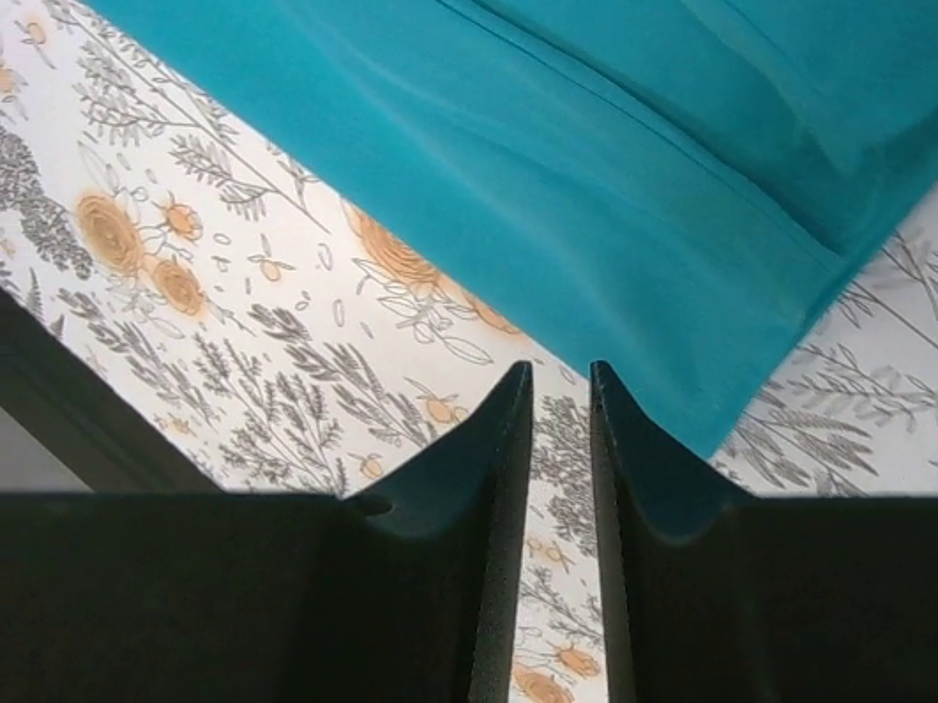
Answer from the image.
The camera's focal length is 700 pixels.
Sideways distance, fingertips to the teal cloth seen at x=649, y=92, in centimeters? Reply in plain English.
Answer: The horizontal offset in the image from the tool tip to the teal cloth seen at x=649, y=92 is 2.3 cm right.
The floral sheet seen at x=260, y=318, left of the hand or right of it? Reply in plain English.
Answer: The lateral correction needed for the floral sheet seen at x=260, y=318 is to the left.
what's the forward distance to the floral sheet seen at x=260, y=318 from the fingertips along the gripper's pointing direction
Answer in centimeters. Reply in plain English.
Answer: Along the tool axis, the floral sheet seen at x=260, y=318 sits beyond the tool tip by 9.9 cm.
